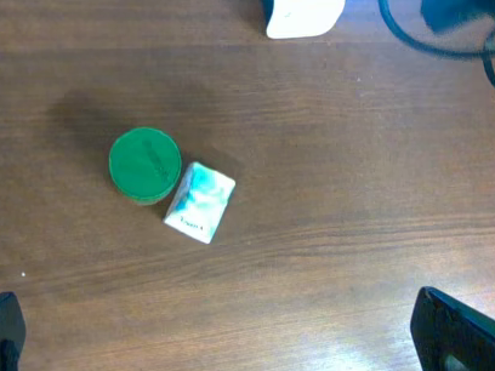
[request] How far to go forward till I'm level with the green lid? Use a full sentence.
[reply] The approach-axis offset between the TCP and the green lid is 10.3 inches.
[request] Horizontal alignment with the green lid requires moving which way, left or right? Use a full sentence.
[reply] Compared with the jaws, the green lid is off to the left.
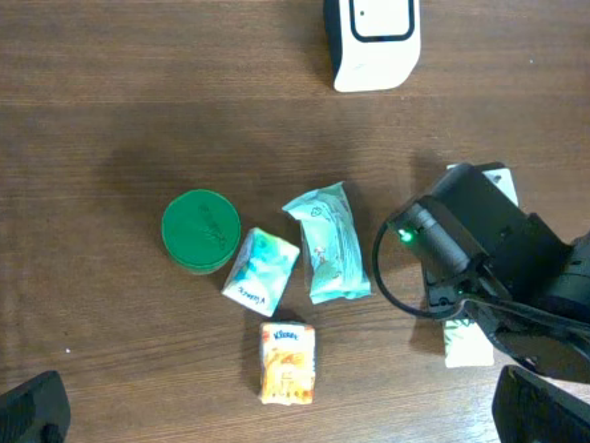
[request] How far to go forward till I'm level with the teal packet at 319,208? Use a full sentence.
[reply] The approach-axis offset between the TCP and the teal packet at 319,208 is 12.8 inches.
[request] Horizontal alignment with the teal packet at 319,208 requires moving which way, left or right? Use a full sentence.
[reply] Compared with the jaws, the teal packet at 319,208 is off to the right.
